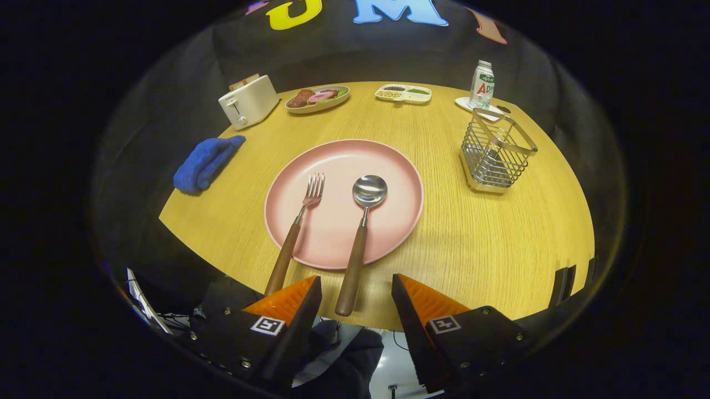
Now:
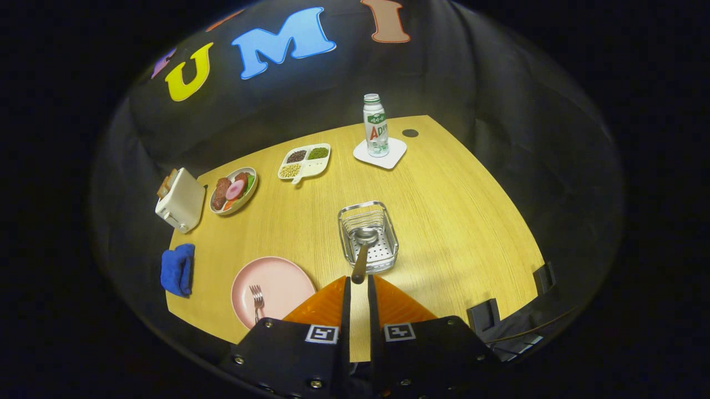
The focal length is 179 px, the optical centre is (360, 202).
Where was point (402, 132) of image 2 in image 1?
[497, 106]
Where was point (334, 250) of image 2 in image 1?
[442, 159]
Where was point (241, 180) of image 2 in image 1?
[329, 92]
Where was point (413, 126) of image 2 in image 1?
[506, 106]
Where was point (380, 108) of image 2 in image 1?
[491, 73]
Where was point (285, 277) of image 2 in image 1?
[371, 168]
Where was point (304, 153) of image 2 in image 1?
[403, 88]
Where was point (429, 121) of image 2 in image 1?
[518, 109]
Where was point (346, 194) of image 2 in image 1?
[450, 124]
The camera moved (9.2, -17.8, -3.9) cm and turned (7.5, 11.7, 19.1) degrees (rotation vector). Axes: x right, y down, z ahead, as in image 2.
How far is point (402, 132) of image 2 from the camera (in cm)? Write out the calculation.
Match in image 1: (497, 106)
Lens distortion: too large to triangulate
Depth ≈ 56.7 cm
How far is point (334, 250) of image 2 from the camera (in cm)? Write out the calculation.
Match in image 1: (442, 159)
Lens distortion: too large to triangulate
Depth ≈ 32.6 cm
